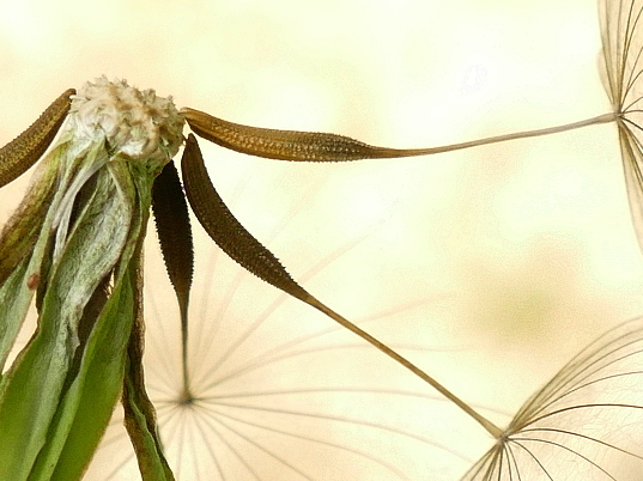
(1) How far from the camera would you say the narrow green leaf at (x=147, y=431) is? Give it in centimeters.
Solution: Looks like 9.3 cm.
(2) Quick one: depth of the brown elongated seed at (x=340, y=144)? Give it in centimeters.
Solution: Its depth is about 9.5 cm.
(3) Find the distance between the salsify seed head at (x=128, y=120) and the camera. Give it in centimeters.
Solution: Estimated at 8.9 cm.
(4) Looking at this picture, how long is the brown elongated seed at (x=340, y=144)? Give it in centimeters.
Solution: I'd guess 2.9 cm.
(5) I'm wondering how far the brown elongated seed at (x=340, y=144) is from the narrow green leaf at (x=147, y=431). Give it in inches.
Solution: Around 0.9 in, point to point.
